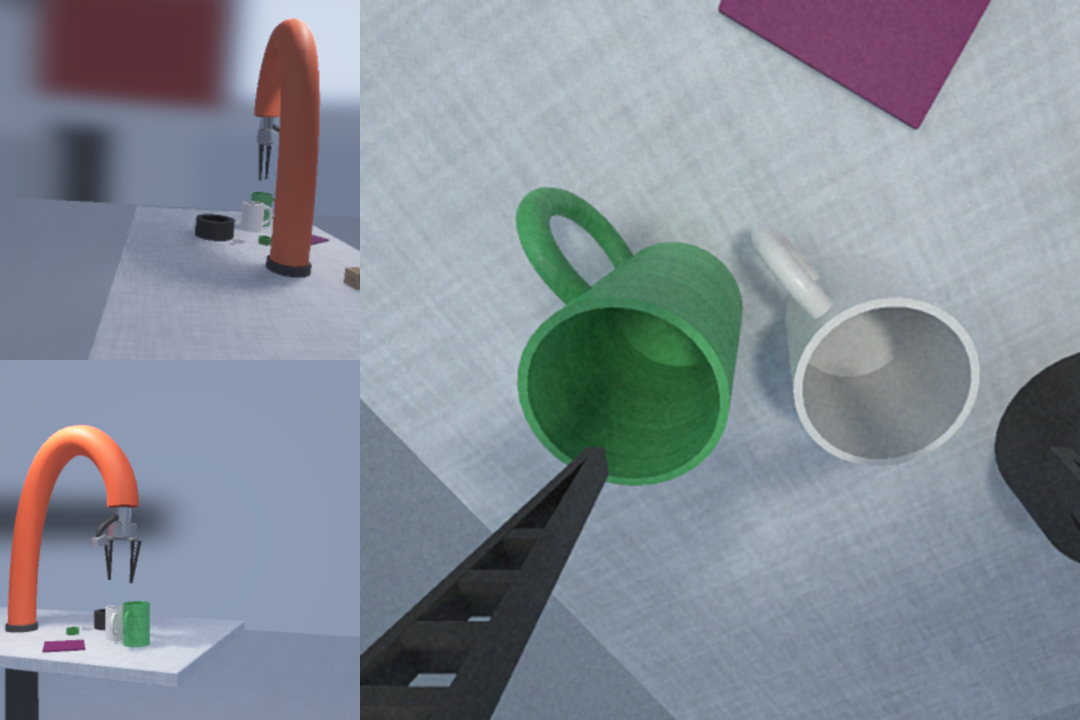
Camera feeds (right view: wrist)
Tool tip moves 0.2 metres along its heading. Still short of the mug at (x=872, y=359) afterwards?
no

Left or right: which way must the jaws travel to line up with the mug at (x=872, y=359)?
right

